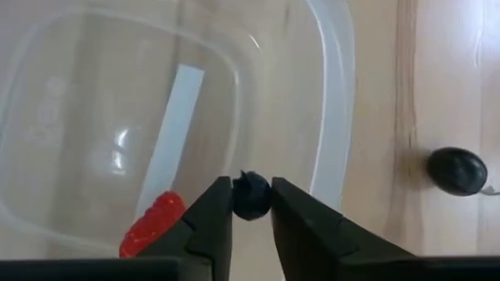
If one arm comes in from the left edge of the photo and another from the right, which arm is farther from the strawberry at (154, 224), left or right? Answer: Right
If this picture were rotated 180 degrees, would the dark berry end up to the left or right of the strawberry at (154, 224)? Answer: Left
